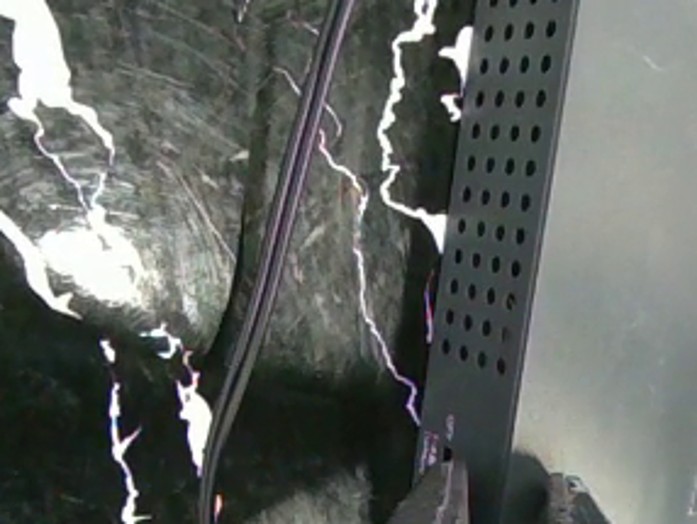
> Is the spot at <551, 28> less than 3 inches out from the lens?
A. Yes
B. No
B. No
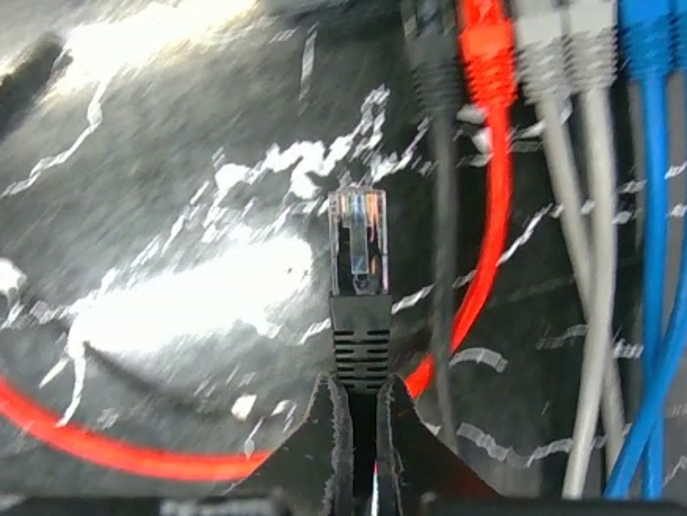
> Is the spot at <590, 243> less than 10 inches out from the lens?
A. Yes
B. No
A. Yes
